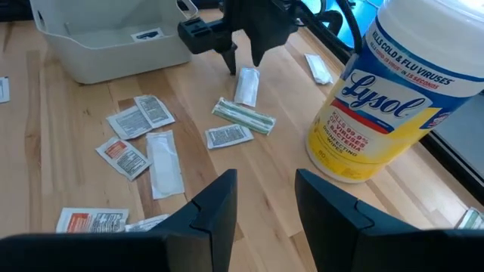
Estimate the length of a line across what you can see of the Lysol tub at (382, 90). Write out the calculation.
Real span: about 9.5 cm
Edges: (352, 56), (450, 114)
Span in pixels = sqrt((450 - 352)^2 + (114 - 56)^2) = 114 px
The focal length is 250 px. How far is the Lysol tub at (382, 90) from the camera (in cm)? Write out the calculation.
Distance from the camera = focal length * real span / span in pixels = 250 * 9.5 / 114 = 20.8 cm
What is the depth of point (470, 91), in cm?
18.4
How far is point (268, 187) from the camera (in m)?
0.29
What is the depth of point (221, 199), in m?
0.07
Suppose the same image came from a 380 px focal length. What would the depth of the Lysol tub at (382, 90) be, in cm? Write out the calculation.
Distance from the camera = focal length * real span / span in pixels = 380 * 9.5 / 114 = 31.7 cm
